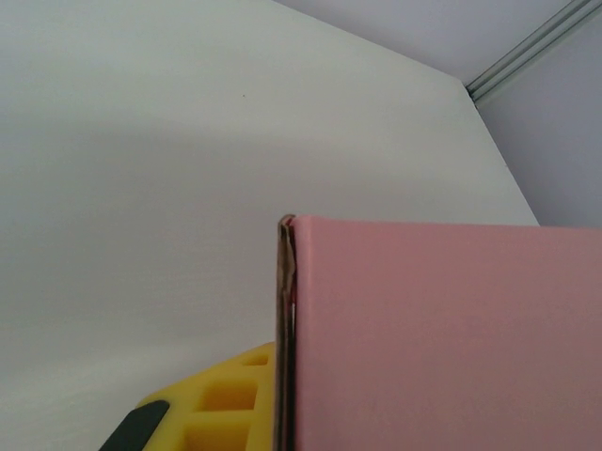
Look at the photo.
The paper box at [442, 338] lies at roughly 55 millimeters from the camera.
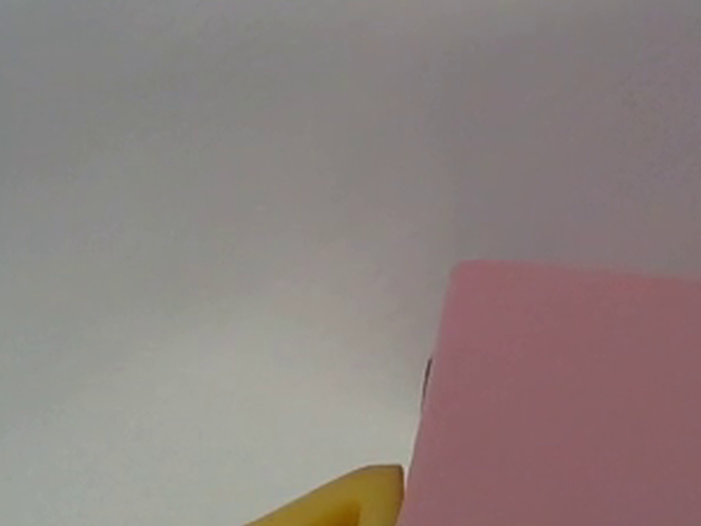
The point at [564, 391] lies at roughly 81 millimeters from the camera.
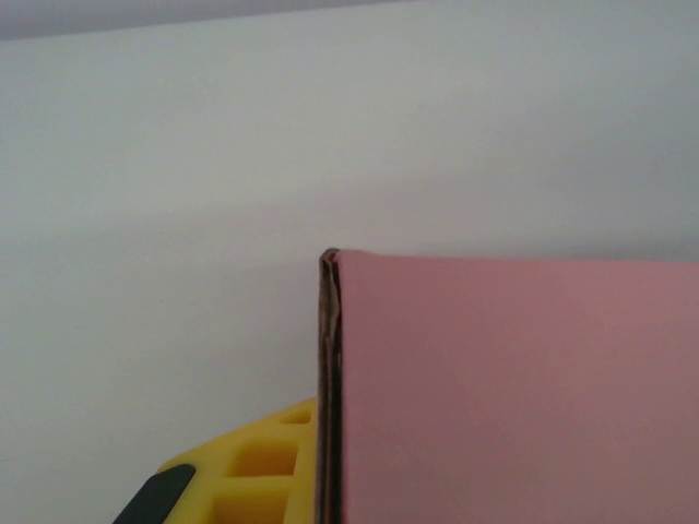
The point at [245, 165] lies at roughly 291 millimeters from the camera.
